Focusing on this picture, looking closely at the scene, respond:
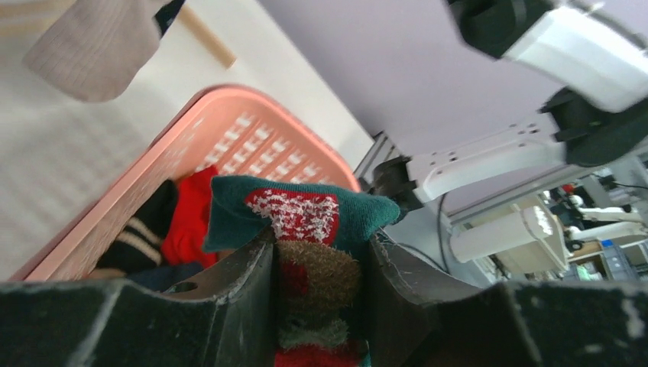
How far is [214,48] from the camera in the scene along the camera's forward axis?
0.554m

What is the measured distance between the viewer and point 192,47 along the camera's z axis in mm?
533

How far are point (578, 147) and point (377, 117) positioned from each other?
1.593 ft

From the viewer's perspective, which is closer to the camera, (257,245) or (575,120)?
(257,245)

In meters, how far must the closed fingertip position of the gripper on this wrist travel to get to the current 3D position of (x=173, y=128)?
0.167

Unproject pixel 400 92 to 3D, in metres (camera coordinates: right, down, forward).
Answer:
(0.181, -0.215, 0.771)

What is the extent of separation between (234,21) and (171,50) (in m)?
0.190

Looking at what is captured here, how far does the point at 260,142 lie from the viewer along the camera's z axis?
0.356 meters

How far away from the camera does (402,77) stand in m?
0.750

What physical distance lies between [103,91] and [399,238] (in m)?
0.550

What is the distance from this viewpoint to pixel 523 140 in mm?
427

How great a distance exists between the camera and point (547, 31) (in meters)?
0.276

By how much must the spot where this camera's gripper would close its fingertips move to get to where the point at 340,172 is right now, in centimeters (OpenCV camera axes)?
(2.1, -3.1, 21.1)

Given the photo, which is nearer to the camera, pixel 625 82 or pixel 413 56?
pixel 625 82

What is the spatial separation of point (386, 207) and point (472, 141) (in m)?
0.411

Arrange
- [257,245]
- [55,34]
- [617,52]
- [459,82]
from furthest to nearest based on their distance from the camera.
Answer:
1. [459,82]
2. [617,52]
3. [55,34]
4. [257,245]

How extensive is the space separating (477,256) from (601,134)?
18.25 inches

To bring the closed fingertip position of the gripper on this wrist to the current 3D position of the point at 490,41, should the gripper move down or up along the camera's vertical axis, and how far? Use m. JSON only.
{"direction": "up", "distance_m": 0.134}

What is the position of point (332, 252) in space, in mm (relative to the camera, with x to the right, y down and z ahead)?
(3, 23, 114)

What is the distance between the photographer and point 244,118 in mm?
331

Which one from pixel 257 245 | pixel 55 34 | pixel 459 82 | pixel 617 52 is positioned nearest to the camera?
pixel 257 245

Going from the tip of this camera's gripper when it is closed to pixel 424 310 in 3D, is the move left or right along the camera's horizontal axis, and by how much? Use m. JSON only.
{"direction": "right", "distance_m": 0.017}

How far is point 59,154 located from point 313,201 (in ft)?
1.138

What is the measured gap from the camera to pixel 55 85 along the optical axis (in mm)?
283

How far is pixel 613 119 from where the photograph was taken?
0.357 metres

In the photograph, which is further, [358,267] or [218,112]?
[218,112]

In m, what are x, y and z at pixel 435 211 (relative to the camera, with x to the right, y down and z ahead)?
(0.288, 0.068, 0.838)
